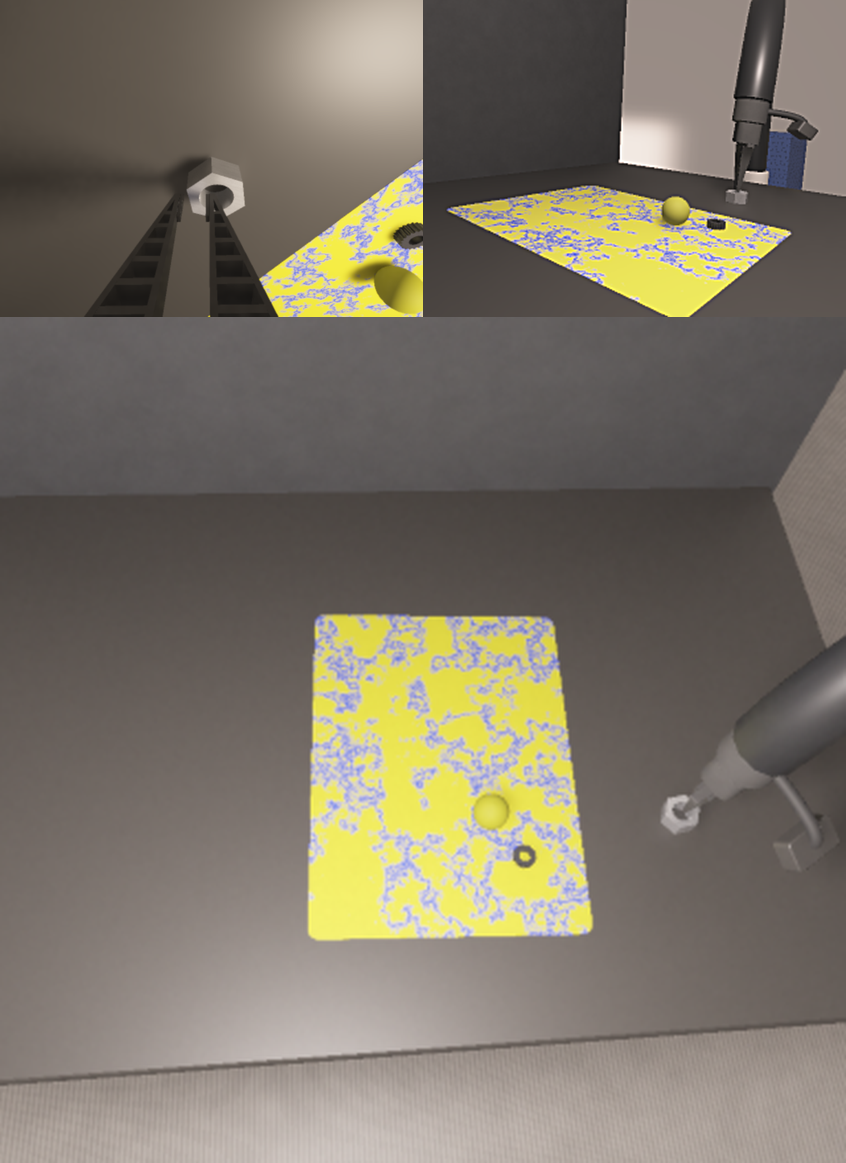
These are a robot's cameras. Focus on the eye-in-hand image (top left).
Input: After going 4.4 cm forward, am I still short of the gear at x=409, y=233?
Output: no
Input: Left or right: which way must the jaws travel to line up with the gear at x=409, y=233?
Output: right
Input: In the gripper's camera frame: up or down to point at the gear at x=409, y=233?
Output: down
